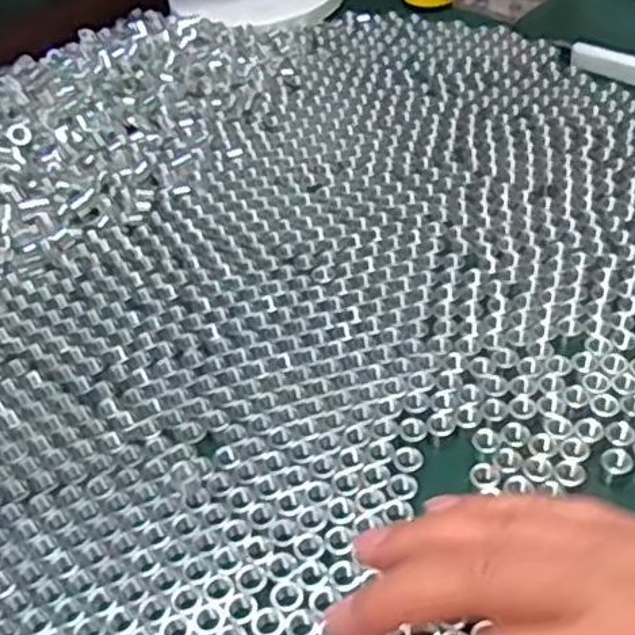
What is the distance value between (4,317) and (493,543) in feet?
0.943

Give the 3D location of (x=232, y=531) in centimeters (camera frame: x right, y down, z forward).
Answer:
(-3.3, 8.3, 32.0)

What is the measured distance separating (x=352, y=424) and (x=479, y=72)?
0.997 ft

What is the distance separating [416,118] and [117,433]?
10.99 inches

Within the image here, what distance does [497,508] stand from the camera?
253 millimetres

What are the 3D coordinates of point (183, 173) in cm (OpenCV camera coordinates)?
(-7.9, -8.4, 49.4)

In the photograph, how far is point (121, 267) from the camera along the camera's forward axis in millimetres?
444

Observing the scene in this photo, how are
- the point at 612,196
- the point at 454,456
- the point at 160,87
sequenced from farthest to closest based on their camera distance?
the point at 160,87
the point at 612,196
the point at 454,456

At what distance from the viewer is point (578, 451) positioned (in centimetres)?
33.0

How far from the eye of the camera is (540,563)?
22.4 centimetres

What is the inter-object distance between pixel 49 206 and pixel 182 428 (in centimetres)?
18.1

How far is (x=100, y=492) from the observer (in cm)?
34.0

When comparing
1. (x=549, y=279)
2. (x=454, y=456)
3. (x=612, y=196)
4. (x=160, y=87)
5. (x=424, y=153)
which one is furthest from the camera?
(x=160, y=87)

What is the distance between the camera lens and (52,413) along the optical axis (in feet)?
1.223

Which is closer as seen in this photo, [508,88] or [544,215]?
[544,215]

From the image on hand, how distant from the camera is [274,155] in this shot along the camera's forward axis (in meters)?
0.506

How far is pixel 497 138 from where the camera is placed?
19.48 inches

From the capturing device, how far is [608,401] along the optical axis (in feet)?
1.133

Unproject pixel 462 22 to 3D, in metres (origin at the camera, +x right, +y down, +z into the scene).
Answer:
(0.104, -0.211, 0.604)

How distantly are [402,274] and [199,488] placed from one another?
153 millimetres

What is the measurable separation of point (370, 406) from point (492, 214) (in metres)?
0.146

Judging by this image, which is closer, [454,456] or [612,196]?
[454,456]
